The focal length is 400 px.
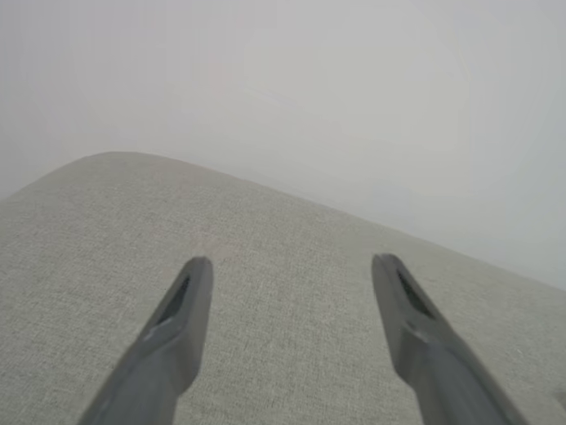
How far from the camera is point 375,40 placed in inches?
20.99

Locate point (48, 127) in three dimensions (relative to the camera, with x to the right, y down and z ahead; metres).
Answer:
(-0.403, -0.147, 0.692)

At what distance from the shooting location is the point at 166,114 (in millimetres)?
641

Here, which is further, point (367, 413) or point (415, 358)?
point (367, 413)

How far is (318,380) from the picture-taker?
9.94 inches

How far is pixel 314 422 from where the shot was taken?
0.228m

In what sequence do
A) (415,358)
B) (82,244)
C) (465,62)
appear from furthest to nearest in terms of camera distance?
(465,62) > (82,244) > (415,358)

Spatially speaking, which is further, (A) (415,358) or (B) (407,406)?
(B) (407,406)

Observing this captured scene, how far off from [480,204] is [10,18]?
78.5 centimetres

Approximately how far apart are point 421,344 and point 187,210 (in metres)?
0.342

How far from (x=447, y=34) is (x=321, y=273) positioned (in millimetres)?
377

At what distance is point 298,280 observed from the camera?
33.4 centimetres

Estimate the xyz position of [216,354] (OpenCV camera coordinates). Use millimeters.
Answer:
(-42, 89, 253)

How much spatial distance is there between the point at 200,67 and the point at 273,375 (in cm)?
48.6

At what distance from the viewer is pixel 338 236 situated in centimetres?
41.1

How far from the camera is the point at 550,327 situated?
355 millimetres

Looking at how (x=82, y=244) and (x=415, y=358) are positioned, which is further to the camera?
(x=82, y=244)

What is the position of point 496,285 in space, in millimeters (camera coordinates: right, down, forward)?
(213, 74, 396)

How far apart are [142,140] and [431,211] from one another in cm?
48.8

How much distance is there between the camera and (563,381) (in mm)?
299

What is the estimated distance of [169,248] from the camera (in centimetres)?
33.7

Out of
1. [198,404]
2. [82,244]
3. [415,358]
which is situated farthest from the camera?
[82,244]

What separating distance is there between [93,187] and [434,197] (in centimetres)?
48.6
